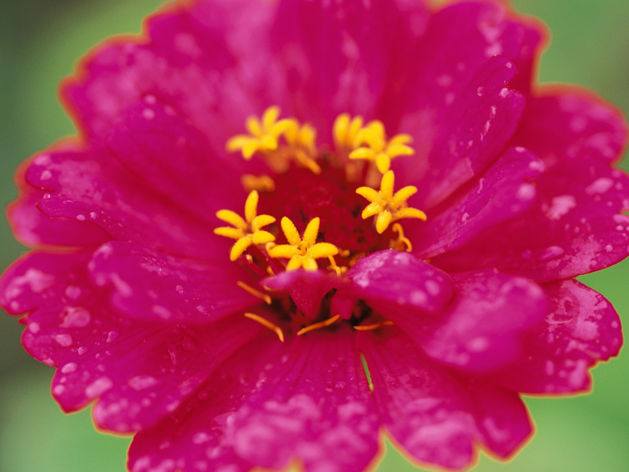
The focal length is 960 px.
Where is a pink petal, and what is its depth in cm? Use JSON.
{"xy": [117, 203], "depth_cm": 9.4}
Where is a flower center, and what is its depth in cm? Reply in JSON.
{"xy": [316, 206], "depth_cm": 9.6}
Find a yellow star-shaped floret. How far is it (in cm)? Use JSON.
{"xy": [245, 226], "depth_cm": 9.4}
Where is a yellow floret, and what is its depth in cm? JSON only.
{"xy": [302, 247], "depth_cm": 9.0}
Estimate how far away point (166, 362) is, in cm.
8.6
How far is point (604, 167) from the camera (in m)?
0.091
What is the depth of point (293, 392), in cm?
8.4
